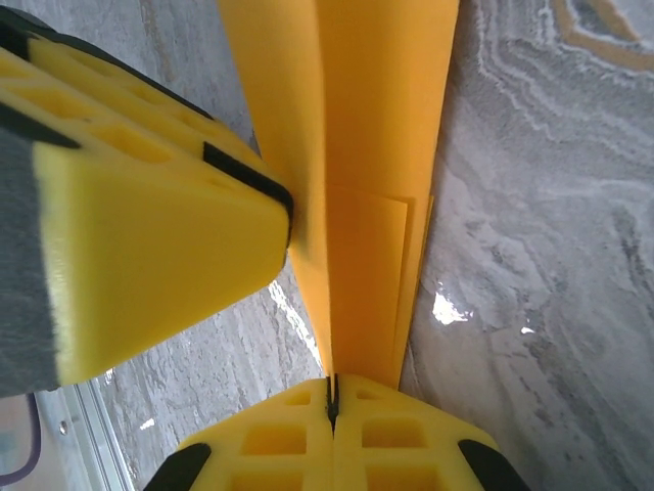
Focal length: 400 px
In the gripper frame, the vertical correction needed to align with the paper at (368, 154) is 5.4 cm up.
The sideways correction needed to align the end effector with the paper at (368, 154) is 0.7 cm right.
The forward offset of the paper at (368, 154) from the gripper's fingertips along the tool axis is 1.4 cm.
